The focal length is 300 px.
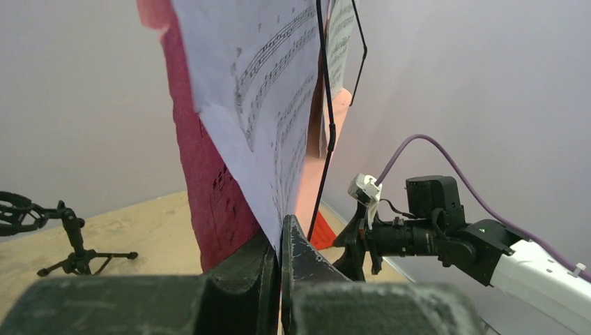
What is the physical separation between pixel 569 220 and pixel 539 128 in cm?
17.4

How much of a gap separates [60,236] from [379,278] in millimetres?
751

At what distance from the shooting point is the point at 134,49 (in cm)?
59.5

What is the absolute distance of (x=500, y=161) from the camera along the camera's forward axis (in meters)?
0.60

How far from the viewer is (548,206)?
0.55 meters

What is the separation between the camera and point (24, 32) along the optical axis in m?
0.48

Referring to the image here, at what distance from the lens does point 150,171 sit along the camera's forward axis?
0.77m

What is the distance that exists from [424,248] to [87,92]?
0.67 metres

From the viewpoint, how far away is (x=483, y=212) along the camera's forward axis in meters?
0.64

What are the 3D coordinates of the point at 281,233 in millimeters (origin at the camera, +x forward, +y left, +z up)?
(113, 7, -24)

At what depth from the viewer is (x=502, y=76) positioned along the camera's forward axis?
0.56m

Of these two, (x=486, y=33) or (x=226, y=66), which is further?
(x=486, y=33)

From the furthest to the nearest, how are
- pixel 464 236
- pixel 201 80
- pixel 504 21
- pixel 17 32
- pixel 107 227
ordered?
1. pixel 107 227
2. pixel 504 21
3. pixel 17 32
4. pixel 464 236
5. pixel 201 80

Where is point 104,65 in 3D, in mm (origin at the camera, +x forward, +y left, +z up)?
(579, 378, 201)

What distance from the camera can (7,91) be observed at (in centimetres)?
51.4

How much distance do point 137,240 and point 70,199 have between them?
0.17m

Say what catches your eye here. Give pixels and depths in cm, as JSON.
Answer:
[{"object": "lilac page", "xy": [258, 112], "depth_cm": 10.7}]

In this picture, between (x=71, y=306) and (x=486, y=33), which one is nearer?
(x=71, y=306)
